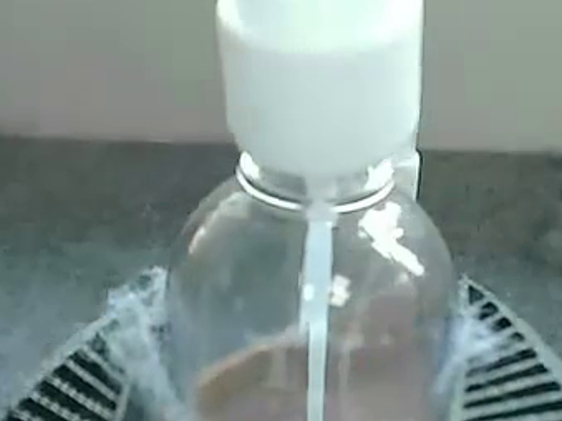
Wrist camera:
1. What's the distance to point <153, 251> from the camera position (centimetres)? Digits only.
40.9
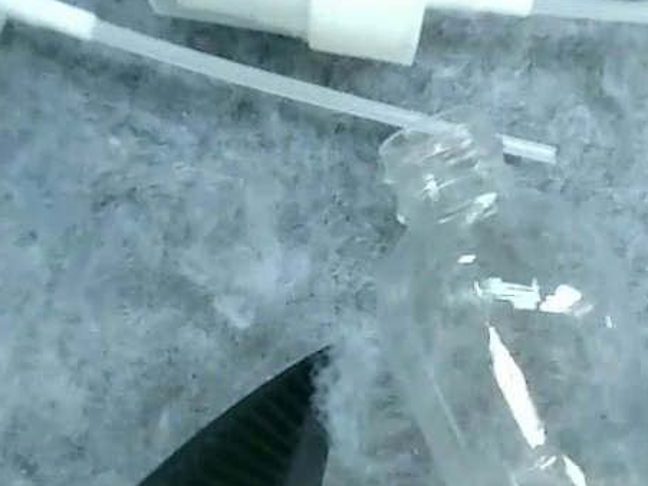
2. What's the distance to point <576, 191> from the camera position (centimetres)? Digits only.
12.3
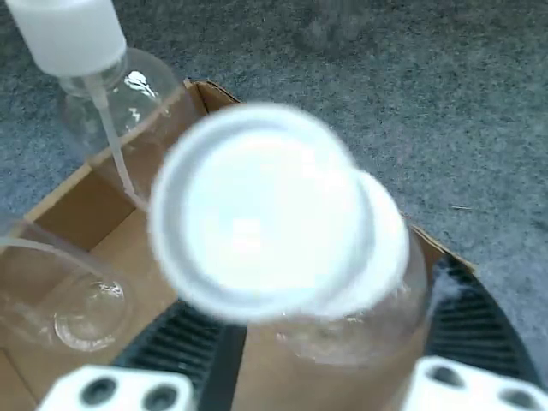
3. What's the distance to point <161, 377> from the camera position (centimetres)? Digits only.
7.5
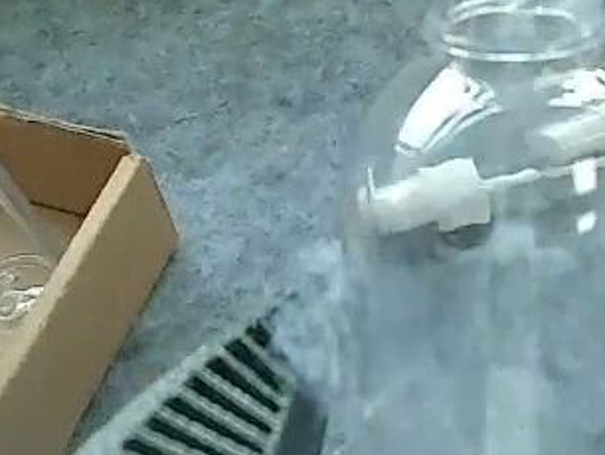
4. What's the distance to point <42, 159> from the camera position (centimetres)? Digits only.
26.1
